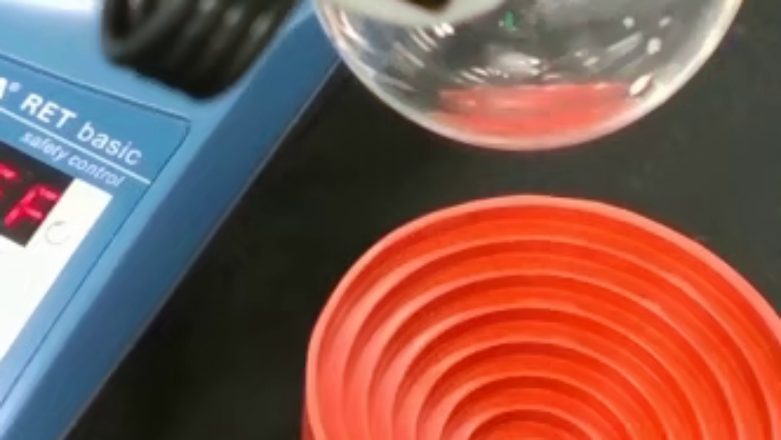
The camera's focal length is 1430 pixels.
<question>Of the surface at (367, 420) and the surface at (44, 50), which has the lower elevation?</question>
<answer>the surface at (367, 420)</answer>
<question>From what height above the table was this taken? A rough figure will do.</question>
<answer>261 millimetres</answer>
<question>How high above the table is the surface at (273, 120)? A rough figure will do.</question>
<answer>42 millimetres</answer>
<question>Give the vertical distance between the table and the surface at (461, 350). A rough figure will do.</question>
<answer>26 millimetres</answer>
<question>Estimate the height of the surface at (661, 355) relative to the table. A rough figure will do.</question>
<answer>32 millimetres</answer>
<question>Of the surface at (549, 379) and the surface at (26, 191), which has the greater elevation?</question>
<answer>the surface at (26, 191)</answer>
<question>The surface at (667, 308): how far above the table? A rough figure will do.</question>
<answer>37 millimetres</answer>
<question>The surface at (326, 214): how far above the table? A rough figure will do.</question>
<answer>0 millimetres</answer>
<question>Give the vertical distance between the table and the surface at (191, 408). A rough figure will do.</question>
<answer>0 millimetres</answer>
